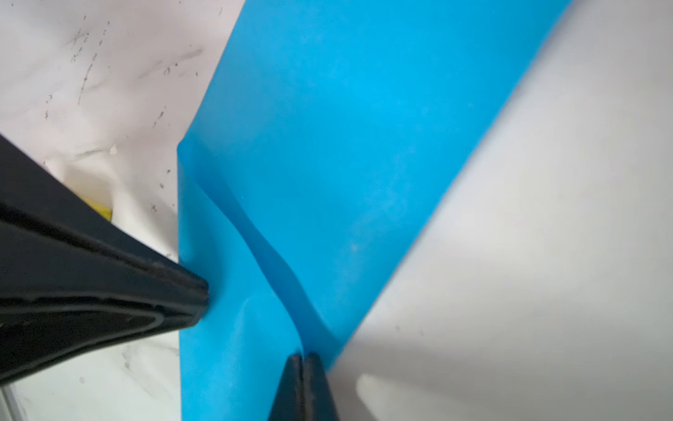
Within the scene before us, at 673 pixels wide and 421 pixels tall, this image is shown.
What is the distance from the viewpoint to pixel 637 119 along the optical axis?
7.0 cm

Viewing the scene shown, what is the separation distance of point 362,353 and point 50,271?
0.082 metres

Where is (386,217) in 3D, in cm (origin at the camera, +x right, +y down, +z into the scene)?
(1.3, 0.1, 8.9)

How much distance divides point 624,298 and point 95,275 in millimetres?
118

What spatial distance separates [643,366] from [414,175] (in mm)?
57

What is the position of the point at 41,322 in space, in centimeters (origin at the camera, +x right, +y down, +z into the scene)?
(-8.8, 3.1, 8.4)

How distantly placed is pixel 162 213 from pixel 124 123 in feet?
0.174

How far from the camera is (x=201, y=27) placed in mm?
123

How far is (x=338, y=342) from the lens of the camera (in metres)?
0.096

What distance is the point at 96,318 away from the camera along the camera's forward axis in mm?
89

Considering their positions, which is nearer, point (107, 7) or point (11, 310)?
point (11, 310)

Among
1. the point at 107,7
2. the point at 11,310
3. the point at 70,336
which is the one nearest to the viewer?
the point at 11,310

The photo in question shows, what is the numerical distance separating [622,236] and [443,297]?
0.037 metres

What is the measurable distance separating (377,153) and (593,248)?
0.167ft

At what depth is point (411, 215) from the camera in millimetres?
87

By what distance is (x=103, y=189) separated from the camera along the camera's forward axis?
150mm

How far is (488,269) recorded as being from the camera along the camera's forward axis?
3.16 inches

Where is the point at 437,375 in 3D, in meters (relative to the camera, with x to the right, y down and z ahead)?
(0.025, 0.040, 0.086)

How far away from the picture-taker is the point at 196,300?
0.096 metres

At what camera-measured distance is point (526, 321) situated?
0.078 metres

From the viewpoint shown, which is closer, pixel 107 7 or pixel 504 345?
pixel 504 345

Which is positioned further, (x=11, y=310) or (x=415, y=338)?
(x=415, y=338)

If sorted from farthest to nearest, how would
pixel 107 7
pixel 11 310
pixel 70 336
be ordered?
pixel 107 7 > pixel 70 336 > pixel 11 310
